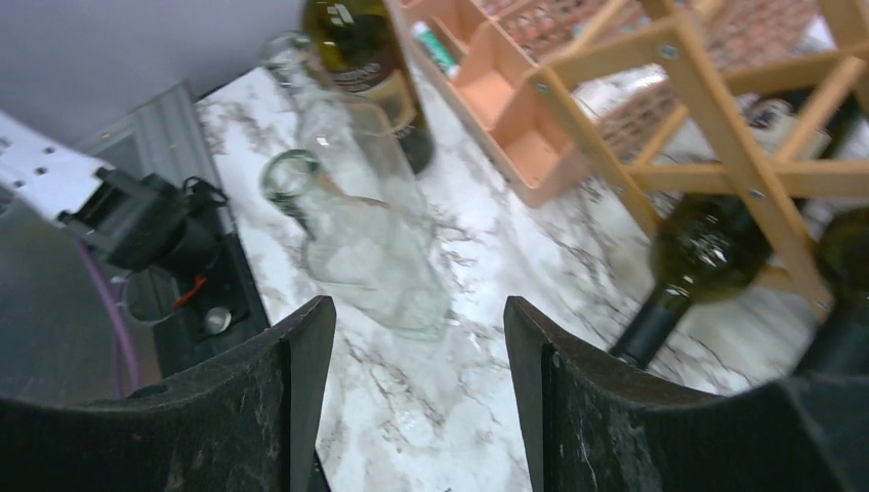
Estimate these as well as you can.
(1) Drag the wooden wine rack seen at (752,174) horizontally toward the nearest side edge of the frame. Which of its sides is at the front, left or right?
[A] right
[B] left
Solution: A
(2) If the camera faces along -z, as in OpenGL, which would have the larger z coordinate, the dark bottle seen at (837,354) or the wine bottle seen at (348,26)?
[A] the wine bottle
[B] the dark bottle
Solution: B
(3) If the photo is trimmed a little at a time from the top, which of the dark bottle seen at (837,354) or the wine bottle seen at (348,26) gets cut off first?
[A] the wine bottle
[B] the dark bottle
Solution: A
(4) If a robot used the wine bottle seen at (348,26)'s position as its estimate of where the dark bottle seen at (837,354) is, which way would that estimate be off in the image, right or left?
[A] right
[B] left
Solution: B
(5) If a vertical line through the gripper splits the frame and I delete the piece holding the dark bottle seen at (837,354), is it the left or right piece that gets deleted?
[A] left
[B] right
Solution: B
